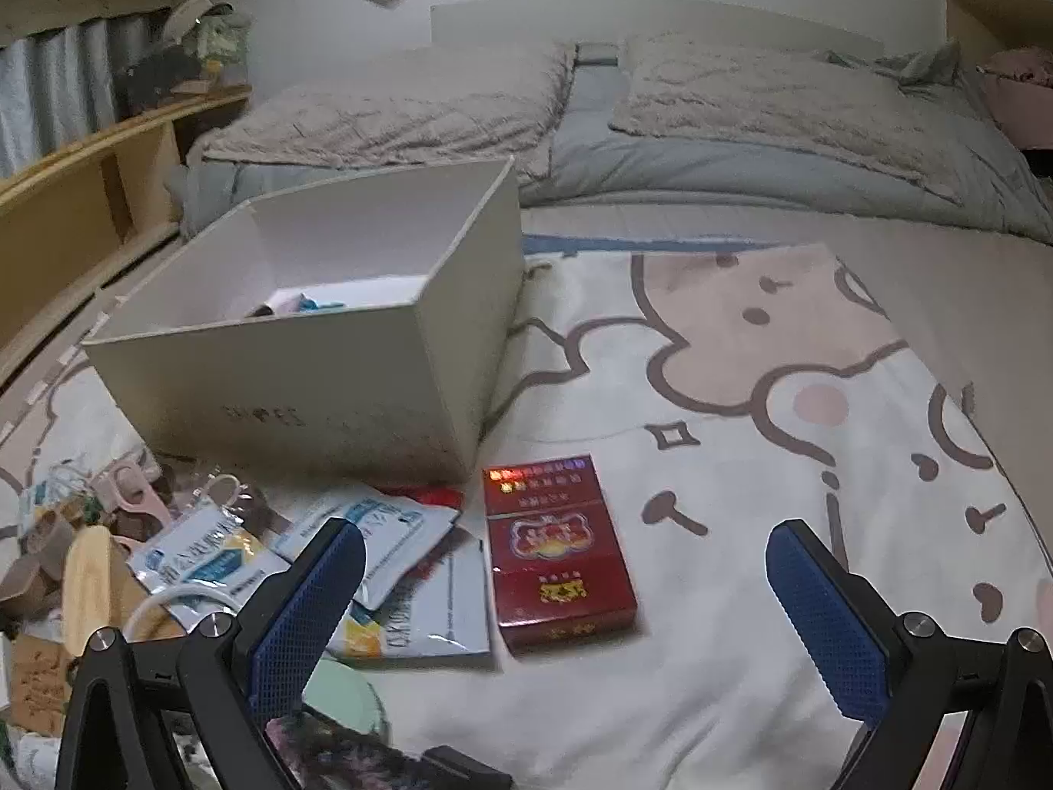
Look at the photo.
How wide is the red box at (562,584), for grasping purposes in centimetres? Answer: 5.4
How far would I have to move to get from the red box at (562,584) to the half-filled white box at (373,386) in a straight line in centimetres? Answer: 12.5
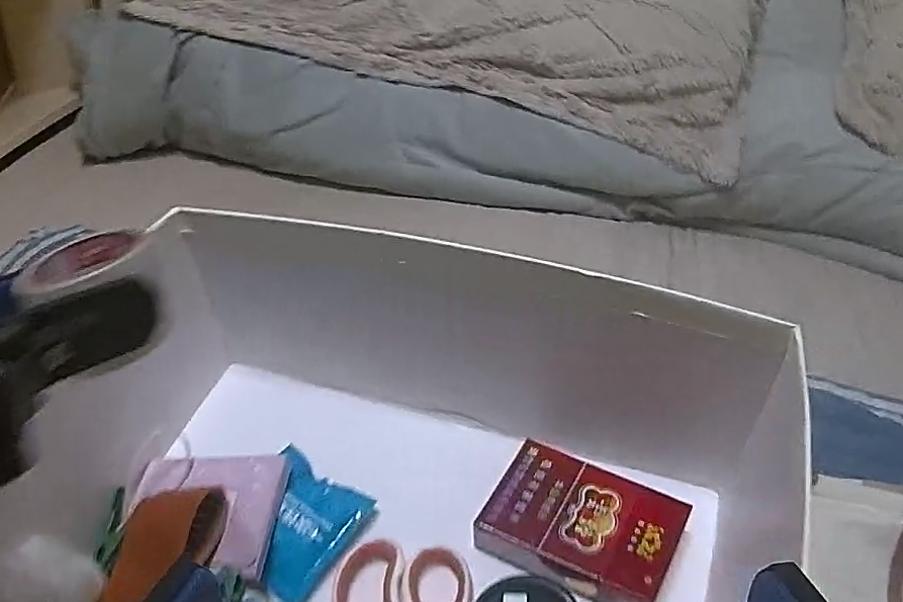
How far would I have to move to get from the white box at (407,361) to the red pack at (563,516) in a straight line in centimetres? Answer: 11.1
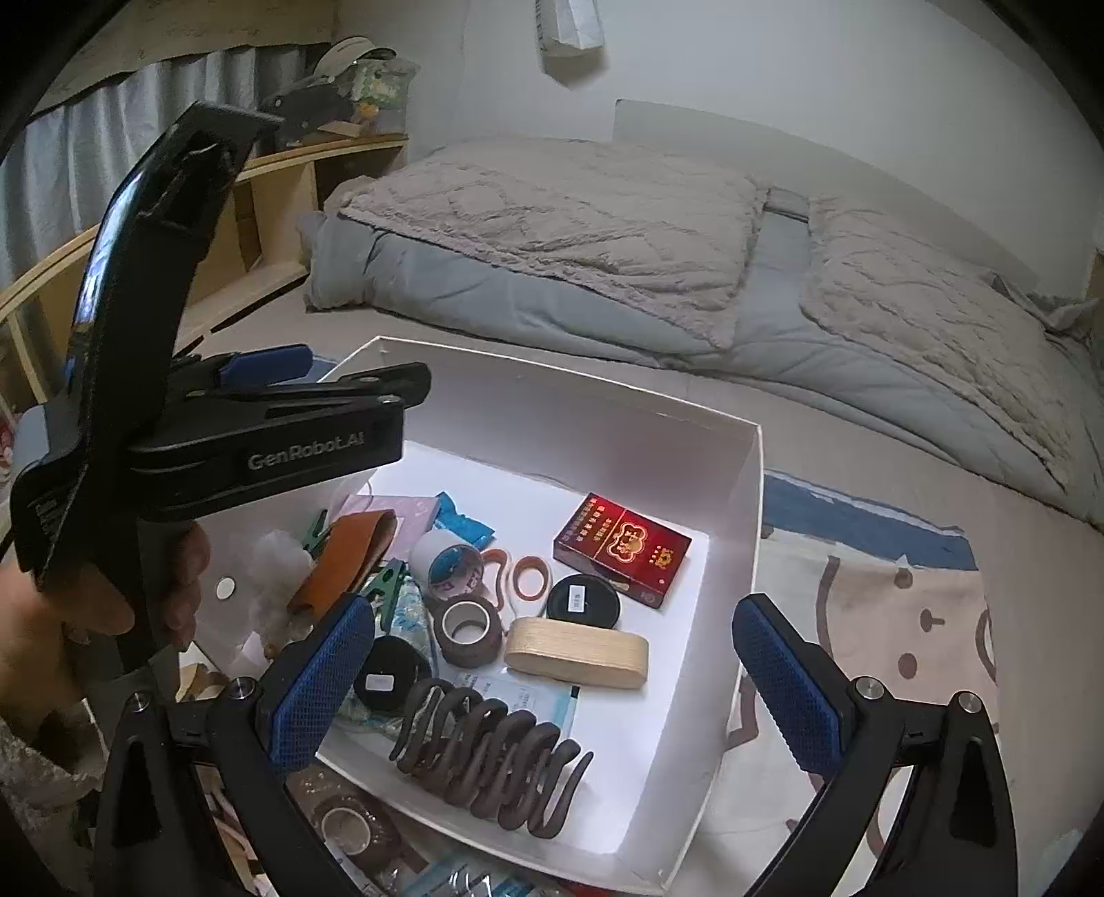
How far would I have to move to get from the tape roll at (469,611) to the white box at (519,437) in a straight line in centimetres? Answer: 14.8
